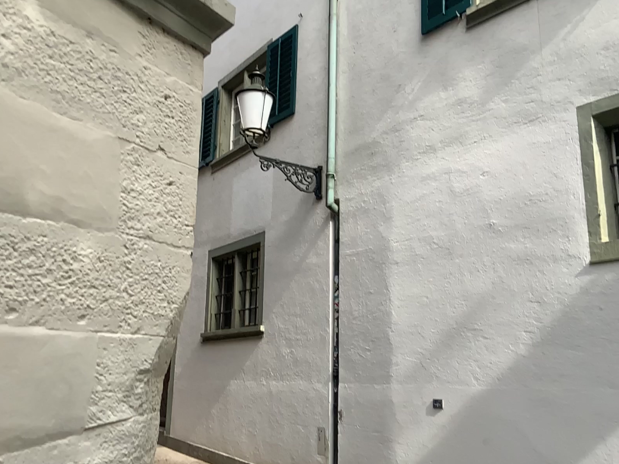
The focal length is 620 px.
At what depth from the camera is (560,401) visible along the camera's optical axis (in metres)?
4.73

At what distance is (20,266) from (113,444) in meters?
0.57

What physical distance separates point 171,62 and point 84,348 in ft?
3.26

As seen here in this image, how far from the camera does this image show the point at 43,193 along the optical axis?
166 centimetres

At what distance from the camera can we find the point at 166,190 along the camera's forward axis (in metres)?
2.03

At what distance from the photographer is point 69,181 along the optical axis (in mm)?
1734

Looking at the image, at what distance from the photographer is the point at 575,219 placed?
15.7ft

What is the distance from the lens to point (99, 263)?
1786 mm

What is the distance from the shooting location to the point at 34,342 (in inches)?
63.0

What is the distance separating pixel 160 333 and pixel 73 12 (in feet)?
3.22

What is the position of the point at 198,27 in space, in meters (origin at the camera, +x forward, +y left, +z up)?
(2.22, 0.40, 0.73)

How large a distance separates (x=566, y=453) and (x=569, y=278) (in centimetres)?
131

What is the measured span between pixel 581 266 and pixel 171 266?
3709 mm

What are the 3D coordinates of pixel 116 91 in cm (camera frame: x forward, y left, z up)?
(190, 59, 43)

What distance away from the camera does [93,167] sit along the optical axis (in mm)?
1801

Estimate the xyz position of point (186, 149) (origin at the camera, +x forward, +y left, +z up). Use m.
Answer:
(2.13, 0.42, 0.28)

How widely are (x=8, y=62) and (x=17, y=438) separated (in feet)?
3.13

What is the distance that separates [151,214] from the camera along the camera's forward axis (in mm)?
1968
